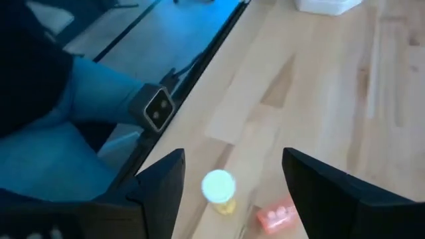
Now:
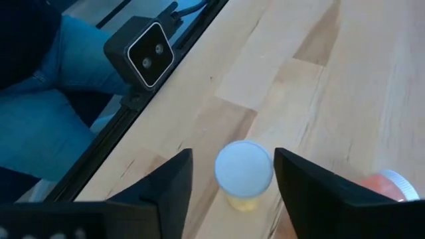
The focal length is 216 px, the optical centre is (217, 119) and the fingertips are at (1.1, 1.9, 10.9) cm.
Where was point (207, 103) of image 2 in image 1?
[198, 141]
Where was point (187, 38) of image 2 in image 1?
[183, 90]
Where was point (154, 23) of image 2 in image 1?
[160, 89]
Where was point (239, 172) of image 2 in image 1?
[216, 189]
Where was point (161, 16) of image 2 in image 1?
[164, 81]
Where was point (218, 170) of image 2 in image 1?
[203, 188]
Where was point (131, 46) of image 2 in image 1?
[146, 107]
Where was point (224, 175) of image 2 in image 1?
[207, 191]
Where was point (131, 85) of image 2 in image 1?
[144, 130]
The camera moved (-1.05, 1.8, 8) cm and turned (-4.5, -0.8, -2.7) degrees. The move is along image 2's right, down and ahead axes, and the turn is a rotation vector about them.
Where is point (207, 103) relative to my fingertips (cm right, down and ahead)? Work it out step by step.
In image 1: (198, 141)
Lens distortion: small
Without the rotation = (198, 141) rotated by (4.5, 0.8, 2.7) degrees = (201, 123)
Disparity in y = 123 - 103 = 20 px
Pixels from centre = 123 - 119 = 4 px
Depth = (focal length × move down - pixels from centre × move ahead) / disparity = (216 × 1.8 - 4 × 8) / 20 = (388.8 - 32) / 20 = 356.8 / 20 = 17.8 cm
Right of the camera = (x - centre x) × depth / focal length = (207 - 217) × 17.8 / 216 = -0.8 cm
Down from the camera = (y - centre y) × depth / focal length = (103 - 119) × 17.8 / 216 = -1.3 cm
Offset = (right, down, depth) - fingertips = (-0.8, -1.3, 17.8) - (1.1, 1.9, 10.9) = (-1.9, -3.2, 6.9) cm
Would the fingertips close on that exact spot? no
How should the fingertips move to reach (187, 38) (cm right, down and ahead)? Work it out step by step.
In image 1: (183, 90)
Lens distortion: small
Without the rotation = (183, 90) rotated by (4.5, 0.8, 2.7) degrees = (187, 71)
Disparity in y = 71 - 38 = 33 px
Pixels from centre = 71 - 119 = -48 px
Depth = (focal length × move down - pixels from centre × move ahead) / disparity = (216 × 1.8 - (-48) × 8) / 33 = (388.8 - (-384)) / 33 = 772.8 / 33 = 23.4 cm
Right of the camera = (x - centre x) × depth / focal length = (187 - 217) × 23.4 / 216 = -3.2 cm
Down from the camera = (y - centre y) × depth / focal length = (38 - 119) × 23.4 / 216 = -8.8 cm
Offset = (right, down, depth) - fingertips = (-3.2, -8.8, 23.4) - (1.1, 1.9, 10.9) = (-4.3, -10.7, 12.5) cm
Would the fingertips close on that exact spot? no
